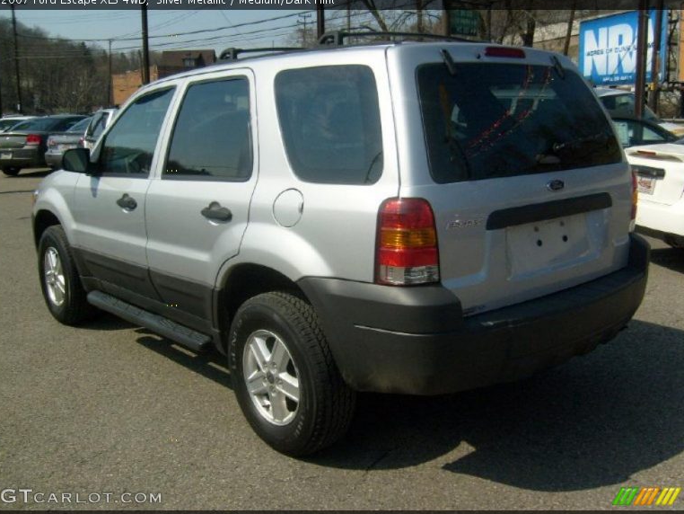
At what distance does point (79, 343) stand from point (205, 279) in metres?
1.99

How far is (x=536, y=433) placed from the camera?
12.4 ft

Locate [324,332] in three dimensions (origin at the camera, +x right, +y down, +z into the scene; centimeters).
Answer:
(-8, 33, 327)

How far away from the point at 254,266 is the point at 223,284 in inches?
10.7

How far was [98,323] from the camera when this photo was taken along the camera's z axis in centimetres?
590

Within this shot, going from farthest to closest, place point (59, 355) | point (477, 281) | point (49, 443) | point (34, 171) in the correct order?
point (34, 171), point (59, 355), point (49, 443), point (477, 281)

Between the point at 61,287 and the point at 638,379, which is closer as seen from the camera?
the point at 638,379

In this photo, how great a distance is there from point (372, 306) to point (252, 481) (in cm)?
103

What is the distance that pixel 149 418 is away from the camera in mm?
4101

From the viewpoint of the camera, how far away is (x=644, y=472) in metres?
3.35

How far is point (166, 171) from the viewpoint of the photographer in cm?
434

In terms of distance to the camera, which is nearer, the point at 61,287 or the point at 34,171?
the point at 61,287

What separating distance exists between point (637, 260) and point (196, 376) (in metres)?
2.72

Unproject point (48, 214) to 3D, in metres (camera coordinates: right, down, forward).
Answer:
(-2.31, -0.34, 5.89)

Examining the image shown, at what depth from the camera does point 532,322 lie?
3187 millimetres

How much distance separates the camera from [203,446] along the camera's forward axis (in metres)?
3.76

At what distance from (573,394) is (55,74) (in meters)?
77.1

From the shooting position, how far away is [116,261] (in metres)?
4.83

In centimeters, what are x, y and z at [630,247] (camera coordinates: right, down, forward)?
(156, -5, 401)

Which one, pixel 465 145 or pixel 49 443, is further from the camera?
pixel 49 443

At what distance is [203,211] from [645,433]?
2.53 metres

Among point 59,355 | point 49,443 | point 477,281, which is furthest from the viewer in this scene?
point 59,355

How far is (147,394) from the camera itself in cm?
446
